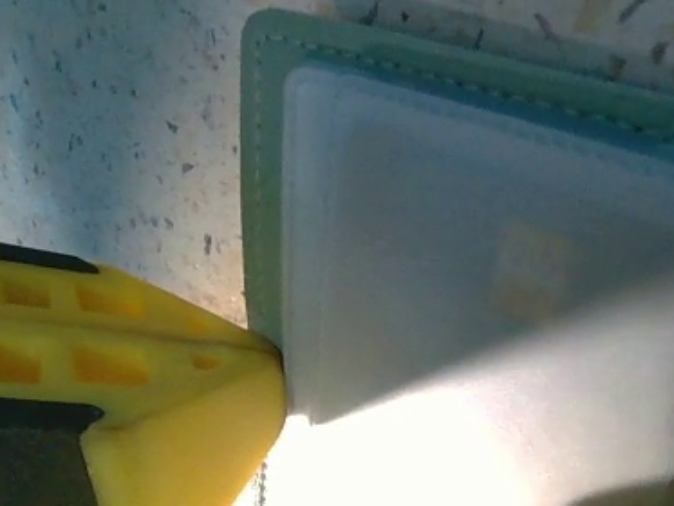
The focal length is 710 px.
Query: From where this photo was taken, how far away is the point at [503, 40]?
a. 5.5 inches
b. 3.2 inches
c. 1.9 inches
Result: b
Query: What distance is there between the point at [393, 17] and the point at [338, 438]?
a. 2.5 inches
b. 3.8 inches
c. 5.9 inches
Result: a
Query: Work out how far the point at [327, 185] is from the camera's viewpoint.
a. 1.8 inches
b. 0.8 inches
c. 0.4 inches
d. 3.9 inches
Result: d
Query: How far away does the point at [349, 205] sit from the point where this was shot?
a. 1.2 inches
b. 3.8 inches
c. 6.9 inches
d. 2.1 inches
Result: b
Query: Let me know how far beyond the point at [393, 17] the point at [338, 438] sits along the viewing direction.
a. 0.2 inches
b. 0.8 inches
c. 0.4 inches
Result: b
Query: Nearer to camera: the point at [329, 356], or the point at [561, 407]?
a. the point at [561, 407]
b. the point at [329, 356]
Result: a
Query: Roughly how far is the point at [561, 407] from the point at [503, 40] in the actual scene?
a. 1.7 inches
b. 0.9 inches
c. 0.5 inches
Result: a
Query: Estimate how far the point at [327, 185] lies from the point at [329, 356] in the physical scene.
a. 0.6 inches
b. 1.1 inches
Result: b
